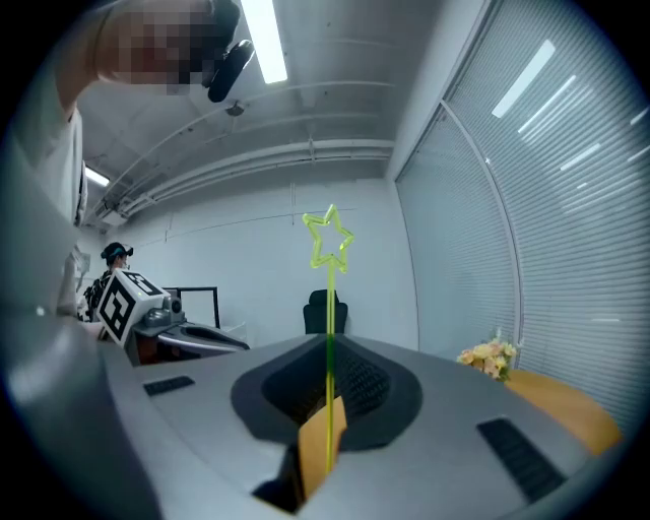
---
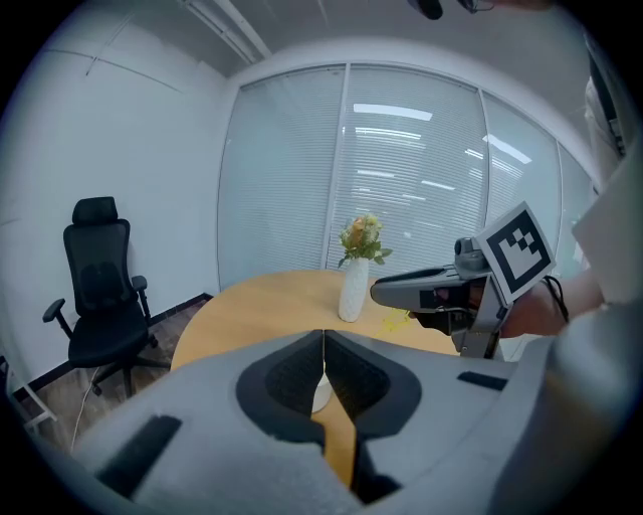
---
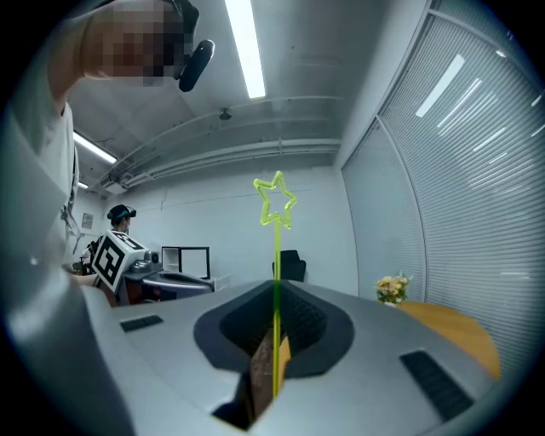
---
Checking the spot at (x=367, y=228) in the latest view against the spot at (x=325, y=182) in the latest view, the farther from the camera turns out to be the spot at (x=325, y=182) in the latest view.
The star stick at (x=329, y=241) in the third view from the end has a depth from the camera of 1.9 metres.
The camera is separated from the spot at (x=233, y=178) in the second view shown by 1.2 metres.
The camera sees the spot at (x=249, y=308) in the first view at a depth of 1.8 metres.
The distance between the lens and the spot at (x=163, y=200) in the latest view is 2.5 metres.
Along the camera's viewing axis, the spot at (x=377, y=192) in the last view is 1.2 metres out.
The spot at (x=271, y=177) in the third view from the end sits 2.1 metres from the camera.
